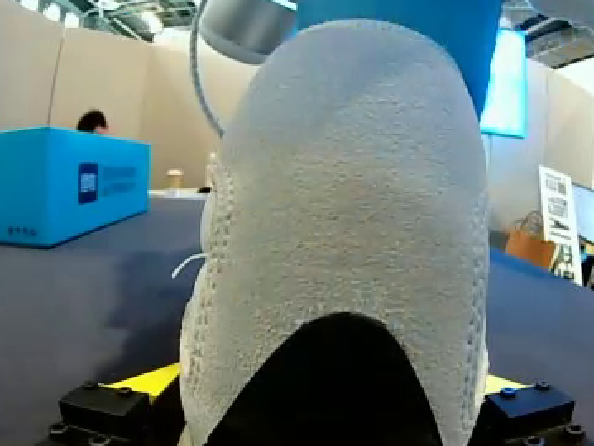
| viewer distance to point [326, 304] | 6cm |
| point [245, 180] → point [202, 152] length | 252cm |
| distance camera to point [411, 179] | 6cm |
